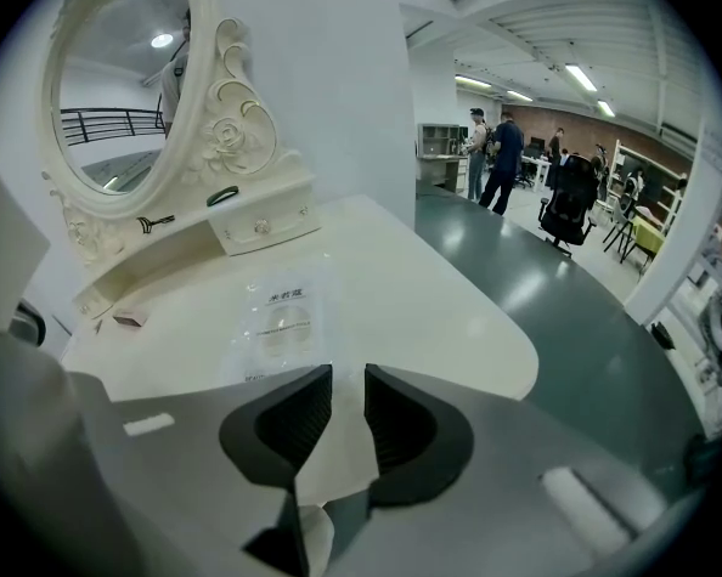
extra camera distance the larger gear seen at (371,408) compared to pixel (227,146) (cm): No larger gear visible.
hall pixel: (502,151)
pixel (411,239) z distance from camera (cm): 23.9
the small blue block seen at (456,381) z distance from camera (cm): No small blue block in this image.
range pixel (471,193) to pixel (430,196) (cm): 75.3
